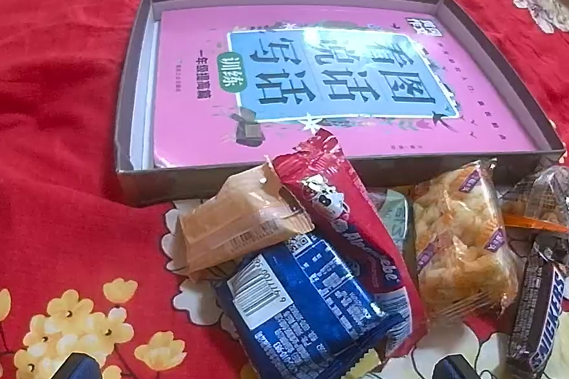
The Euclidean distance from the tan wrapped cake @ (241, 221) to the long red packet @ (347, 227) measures 45 millimeters.
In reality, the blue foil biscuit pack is 56 millimeters wide.
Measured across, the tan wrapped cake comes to 32 millimeters.
